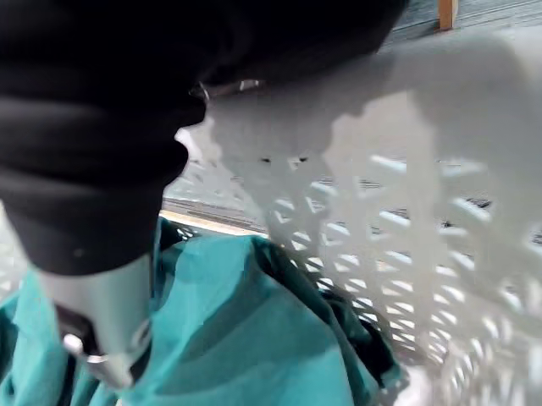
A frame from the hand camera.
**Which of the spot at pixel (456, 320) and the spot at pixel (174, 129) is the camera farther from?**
the spot at pixel (456, 320)

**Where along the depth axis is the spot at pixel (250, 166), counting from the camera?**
approx. 11 centimeters

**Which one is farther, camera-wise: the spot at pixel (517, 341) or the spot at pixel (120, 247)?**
the spot at pixel (517, 341)

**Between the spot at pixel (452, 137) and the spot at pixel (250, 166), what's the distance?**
approx. 7 centimeters

